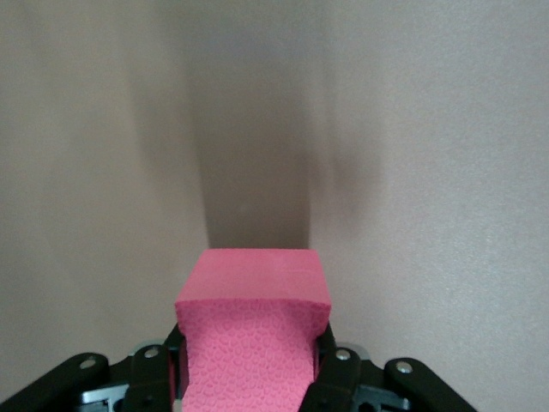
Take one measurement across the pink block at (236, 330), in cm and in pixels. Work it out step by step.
Physical size ≈ 5.7 cm
Edge pixels: (180, 330), (323, 330)
Apparent size = 323 - 180 = 143 px
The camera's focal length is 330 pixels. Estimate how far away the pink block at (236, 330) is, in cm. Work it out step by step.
Depth = focal length × physical size / apparent size = 330 × 5.7 / 143 = 13.2 cm
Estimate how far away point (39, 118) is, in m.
0.236
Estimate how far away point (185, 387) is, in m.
0.129
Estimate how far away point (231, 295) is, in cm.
12.8
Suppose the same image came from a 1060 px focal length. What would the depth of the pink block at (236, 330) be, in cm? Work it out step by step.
Depth = focal length × physical size / apparent size = 1060 × 5.7 / 143 = 42.3 cm
